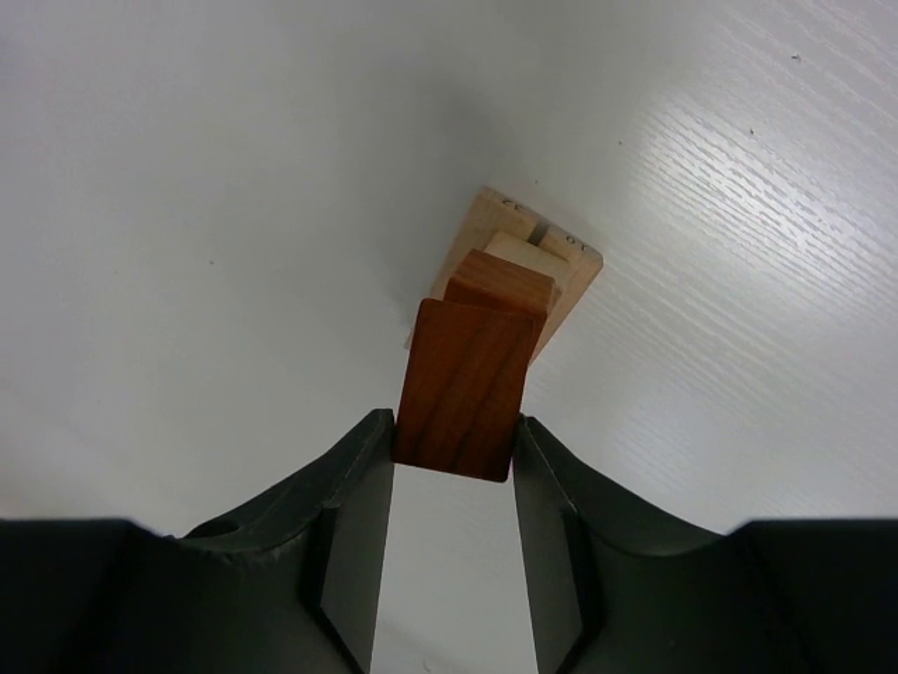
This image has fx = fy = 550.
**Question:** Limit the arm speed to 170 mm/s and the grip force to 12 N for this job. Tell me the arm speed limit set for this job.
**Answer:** The arm speed limit is 170 mm/s.

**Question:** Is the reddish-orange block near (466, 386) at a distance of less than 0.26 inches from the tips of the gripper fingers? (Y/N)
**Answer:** N

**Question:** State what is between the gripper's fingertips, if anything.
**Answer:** A reddish-brown wooden block

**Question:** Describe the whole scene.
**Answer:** A black two-fingered gripper reaches in from the bottom of the view with a reddish-brown wooden block between its fingertips. Just beyond it, another reddish-brown block and some pale wooden pieces are clustered together on a glossy white surface. The rest of the surface is mostly bare, apart from a few small dark specks.

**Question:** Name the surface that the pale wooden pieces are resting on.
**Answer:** A white, glossy surface

